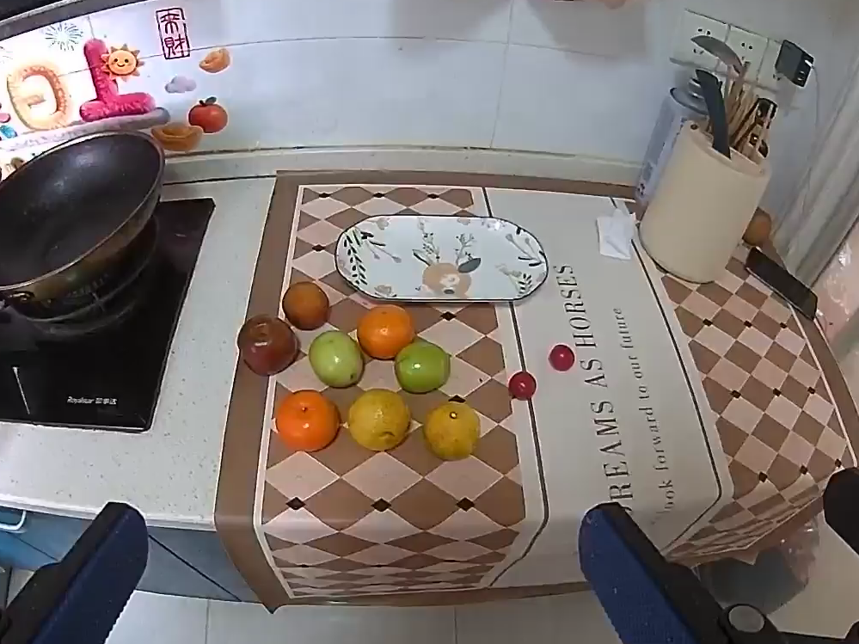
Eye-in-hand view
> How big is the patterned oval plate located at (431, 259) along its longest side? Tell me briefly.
About 11.2 inches.
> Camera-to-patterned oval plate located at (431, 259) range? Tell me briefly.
That's 27.7 inches.
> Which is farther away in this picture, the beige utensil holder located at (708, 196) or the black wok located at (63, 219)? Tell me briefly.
That's the black wok.
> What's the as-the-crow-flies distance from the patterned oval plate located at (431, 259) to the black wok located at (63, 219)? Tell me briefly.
Around 21.5 inches, point to point.
